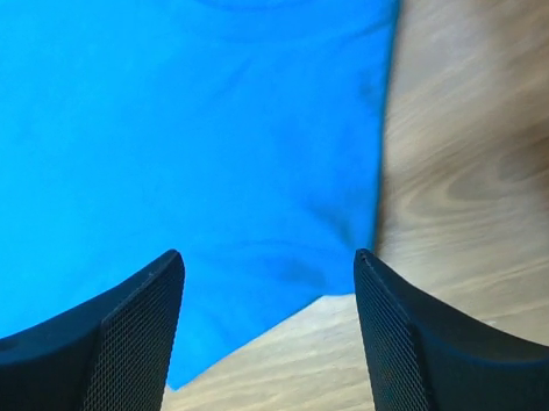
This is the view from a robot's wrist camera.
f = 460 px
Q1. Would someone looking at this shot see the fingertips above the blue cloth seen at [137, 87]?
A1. no

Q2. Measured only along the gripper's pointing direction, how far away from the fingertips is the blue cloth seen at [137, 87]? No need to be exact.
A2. 142 millimetres

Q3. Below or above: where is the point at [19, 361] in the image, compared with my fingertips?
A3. below

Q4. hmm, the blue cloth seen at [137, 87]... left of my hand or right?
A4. left

